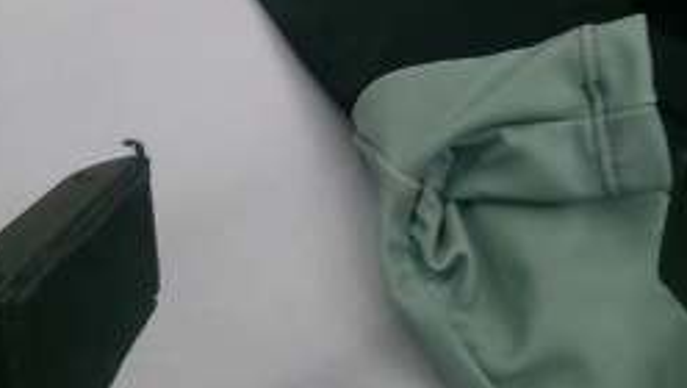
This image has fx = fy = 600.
pixel 42,261 ↔ the green sleeve at pixel 533,189 distance:
12 centimetres
camera range to pixel 588,87:
14 centimetres
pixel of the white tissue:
no white tissue visible
pixel 513,317 observed depth:
15 centimetres
